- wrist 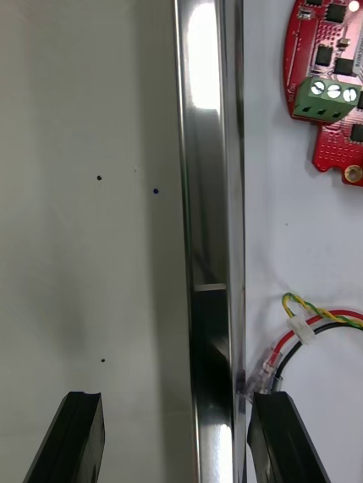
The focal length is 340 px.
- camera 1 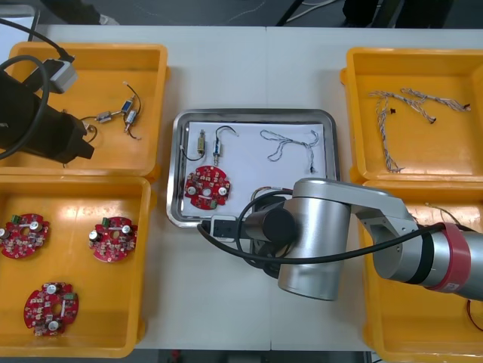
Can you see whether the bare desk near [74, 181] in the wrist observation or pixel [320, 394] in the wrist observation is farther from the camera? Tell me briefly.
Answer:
Pixel [320, 394] in the wrist observation.
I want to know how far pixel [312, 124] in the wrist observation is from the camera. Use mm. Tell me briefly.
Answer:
117 millimetres from the camera.
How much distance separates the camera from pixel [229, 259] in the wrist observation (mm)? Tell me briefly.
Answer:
The camera is 89 millimetres from pixel [229, 259] in the wrist observation.
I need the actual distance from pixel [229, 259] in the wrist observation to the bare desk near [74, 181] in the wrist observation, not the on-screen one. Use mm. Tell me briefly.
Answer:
Roughly 60 millimetres.
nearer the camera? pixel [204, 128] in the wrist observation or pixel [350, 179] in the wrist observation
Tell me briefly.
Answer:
Pixel [204, 128] in the wrist observation, by the look of it.
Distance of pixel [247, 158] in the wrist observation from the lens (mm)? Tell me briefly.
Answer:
Approximately 117 millimetres.
